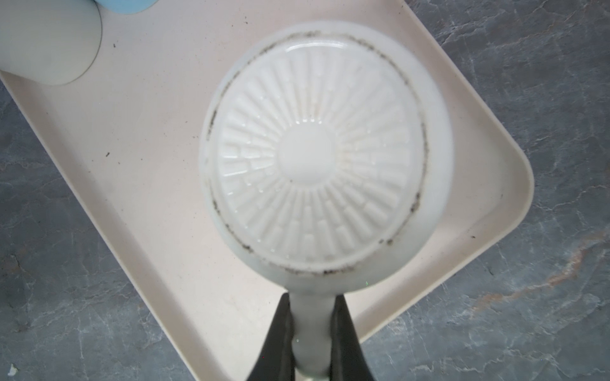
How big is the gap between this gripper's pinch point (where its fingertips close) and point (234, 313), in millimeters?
102

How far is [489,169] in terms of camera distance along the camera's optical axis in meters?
0.15

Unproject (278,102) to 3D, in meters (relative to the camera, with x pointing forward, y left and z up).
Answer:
(0.081, 0.012, 0.029)

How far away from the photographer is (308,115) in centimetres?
8.0

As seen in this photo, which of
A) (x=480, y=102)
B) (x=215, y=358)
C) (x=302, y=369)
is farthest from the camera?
(x=215, y=358)

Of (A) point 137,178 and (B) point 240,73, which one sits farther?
(A) point 137,178

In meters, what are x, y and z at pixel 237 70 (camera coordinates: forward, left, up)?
(0.084, 0.028, 0.042)

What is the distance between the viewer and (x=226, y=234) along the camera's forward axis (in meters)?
0.08

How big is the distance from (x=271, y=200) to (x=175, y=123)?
0.472 feet

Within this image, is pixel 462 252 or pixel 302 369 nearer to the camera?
pixel 302 369

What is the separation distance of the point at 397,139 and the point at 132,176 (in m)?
0.21

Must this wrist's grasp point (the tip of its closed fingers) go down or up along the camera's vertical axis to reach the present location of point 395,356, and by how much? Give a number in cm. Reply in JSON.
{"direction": "down", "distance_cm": 6.5}

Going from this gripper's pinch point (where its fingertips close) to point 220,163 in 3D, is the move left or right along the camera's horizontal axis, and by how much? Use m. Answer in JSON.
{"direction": "left", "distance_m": 0.035}

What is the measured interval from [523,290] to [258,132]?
19.9cm

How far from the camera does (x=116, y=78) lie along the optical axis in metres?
0.18

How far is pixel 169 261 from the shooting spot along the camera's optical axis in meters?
0.17

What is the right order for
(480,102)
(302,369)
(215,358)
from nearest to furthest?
(302,369), (480,102), (215,358)

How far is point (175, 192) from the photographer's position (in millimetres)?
174

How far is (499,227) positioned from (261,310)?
178 millimetres

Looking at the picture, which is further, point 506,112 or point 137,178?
point 137,178

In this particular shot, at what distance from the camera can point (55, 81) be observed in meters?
0.18

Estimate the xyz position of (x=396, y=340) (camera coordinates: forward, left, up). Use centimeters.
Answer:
(15.5, -6.3, -10.5)

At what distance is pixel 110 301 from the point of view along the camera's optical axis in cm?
18.1

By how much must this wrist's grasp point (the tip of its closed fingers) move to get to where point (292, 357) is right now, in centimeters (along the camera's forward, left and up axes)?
(-2.1, 0.6, -0.5)

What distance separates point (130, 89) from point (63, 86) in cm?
6.5

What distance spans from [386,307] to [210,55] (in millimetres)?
225

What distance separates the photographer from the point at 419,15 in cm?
15.7
